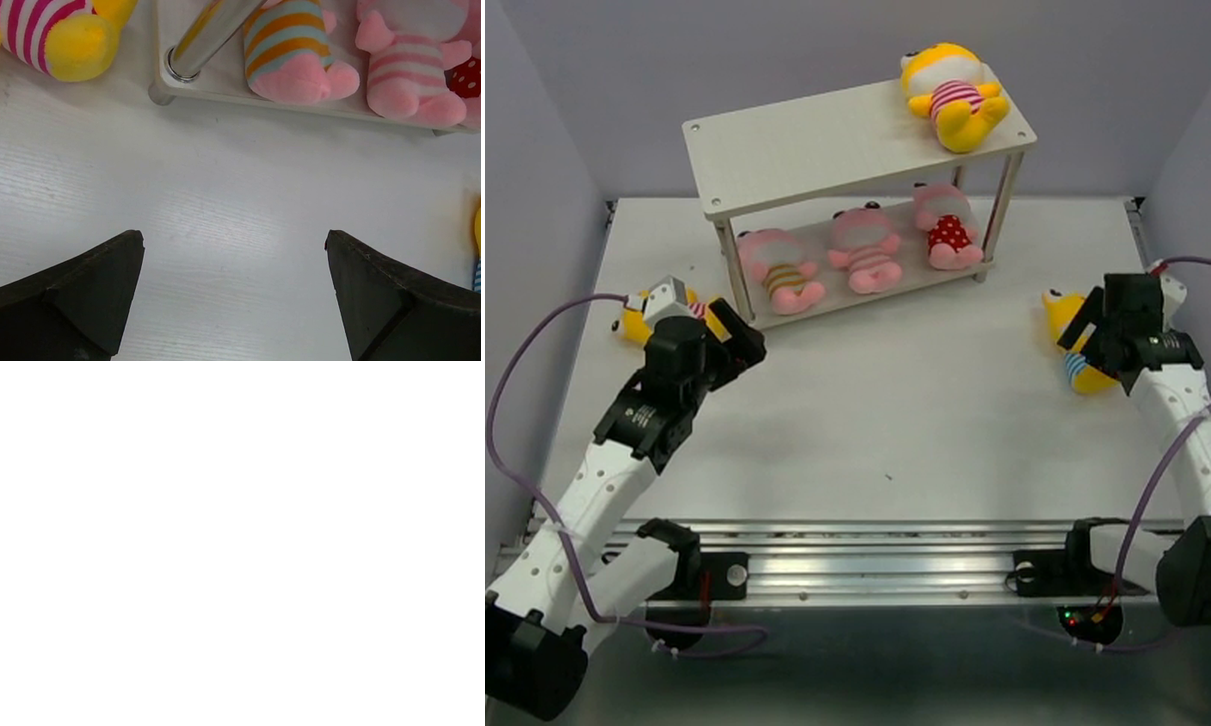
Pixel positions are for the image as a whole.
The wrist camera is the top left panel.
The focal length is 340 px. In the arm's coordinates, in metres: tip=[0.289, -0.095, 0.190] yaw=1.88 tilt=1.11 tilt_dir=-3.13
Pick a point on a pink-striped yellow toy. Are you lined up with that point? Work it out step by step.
Pink-striped yellow toy: at (52, 27)
Where the gripper would land if it went straight down: (141, 242)
Gap right in the picture ≈ -0.080 m
Gap up in the picture ≈ 0.139 m
Picture right, in the arm's axes = (cos(yaw), sin(yaw)) = (cos(1.88), sin(1.88)) = (-0.304, 0.953)
Picture up, in the arm's axes = (-sin(yaw), cos(yaw)) = (-0.953, -0.304)
Move = gap right · picture right + gap up · picture up = -0.080 · (-0.304, 0.953) + 0.139 · (-0.953, -0.304) = (-0.108, -0.118) m
Goal = tip + move = (0.289, -0.095) + (-0.108, -0.118) = (0.181, -0.213) m
Distance to move = √((-0.108)² + (-0.118)²) = 0.160 m
Lined up (within 0.02 m)? 0.160 ≥ 0.02, so no
